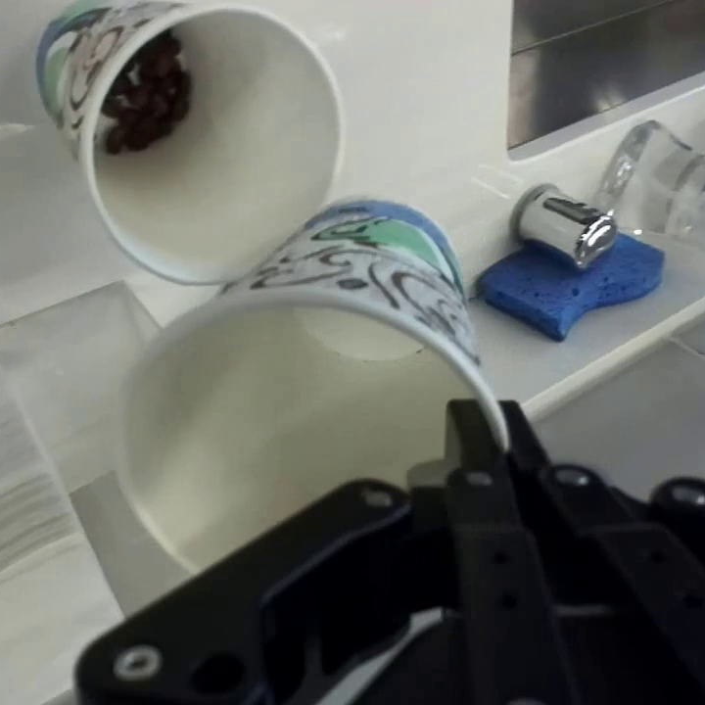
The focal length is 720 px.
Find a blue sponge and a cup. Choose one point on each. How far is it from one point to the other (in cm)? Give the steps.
Blue sponge: at (534, 287), depth ≈ 47.9 cm
Cup: at (199, 197), depth ≈ 28.4 cm
Offset in the image plane ≈ 18.1 cm
Depth offset = 47.9 − 28.4 = 19.5 cm
Distance = √(offset in the image plane² + depth offset²) = √(18.1² + 19.5²) = 26.6 cm
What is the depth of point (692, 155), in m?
0.508
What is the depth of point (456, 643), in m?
0.088
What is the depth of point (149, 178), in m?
0.294
